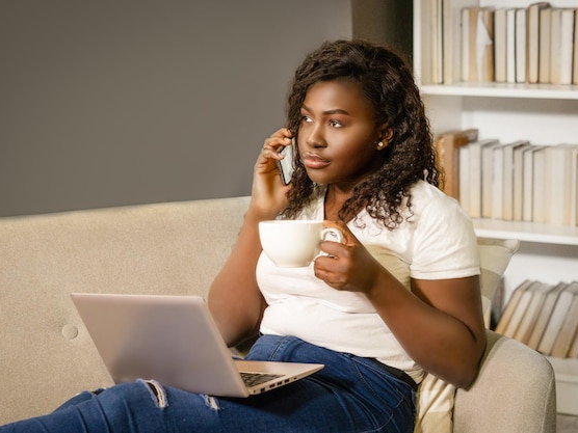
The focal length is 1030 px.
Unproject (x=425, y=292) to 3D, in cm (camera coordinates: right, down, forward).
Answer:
(23, 13, 173)

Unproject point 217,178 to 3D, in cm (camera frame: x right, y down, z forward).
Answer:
(-19, -10, 272)

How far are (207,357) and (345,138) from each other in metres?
0.50

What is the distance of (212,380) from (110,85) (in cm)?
108

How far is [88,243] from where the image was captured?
1902 millimetres

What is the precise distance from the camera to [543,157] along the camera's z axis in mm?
3027

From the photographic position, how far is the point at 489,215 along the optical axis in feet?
10.3

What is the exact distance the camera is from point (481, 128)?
331cm

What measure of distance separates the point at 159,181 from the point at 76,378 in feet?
2.69

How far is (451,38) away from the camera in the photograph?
3.06 m

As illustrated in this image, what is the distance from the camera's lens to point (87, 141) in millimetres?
2362

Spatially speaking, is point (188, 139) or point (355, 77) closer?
point (355, 77)

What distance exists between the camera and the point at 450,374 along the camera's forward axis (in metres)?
1.70

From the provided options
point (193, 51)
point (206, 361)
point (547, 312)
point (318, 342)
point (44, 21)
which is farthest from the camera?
point (547, 312)

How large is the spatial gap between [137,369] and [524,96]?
170cm

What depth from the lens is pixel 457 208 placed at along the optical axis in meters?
1.78

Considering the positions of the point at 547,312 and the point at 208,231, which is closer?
the point at 208,231

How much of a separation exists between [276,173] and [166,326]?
571mm

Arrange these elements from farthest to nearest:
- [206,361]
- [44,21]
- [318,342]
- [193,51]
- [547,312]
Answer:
[547,312] → [193,51] → [44,21] → [318,342] → [206,361]

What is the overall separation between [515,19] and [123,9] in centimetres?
121

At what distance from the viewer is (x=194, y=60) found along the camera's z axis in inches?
103

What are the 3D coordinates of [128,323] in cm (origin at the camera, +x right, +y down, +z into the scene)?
(-24, 16, 155)

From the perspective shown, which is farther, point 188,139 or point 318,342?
point 188,139
